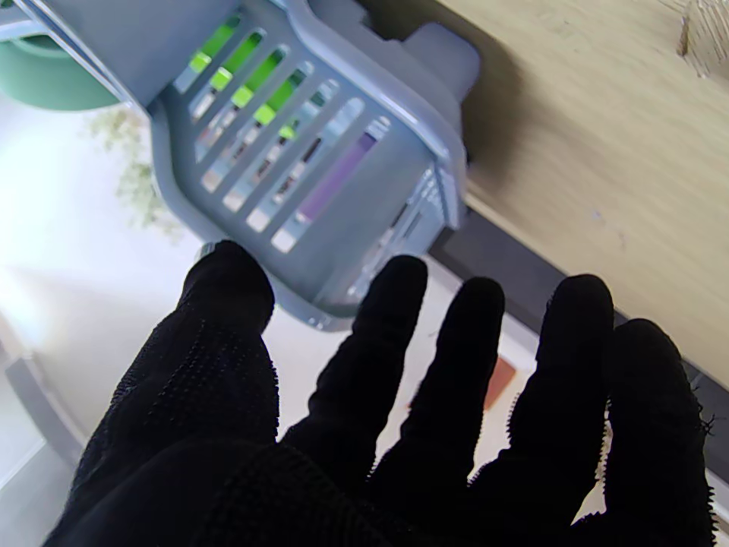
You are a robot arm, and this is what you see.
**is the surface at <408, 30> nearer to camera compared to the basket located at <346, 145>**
No

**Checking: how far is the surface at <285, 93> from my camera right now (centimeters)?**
26.3

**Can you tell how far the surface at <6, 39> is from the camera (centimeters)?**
31.1

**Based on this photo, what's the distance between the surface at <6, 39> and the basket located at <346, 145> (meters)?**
0.266

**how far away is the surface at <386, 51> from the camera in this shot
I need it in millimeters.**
246

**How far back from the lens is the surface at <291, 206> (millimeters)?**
249

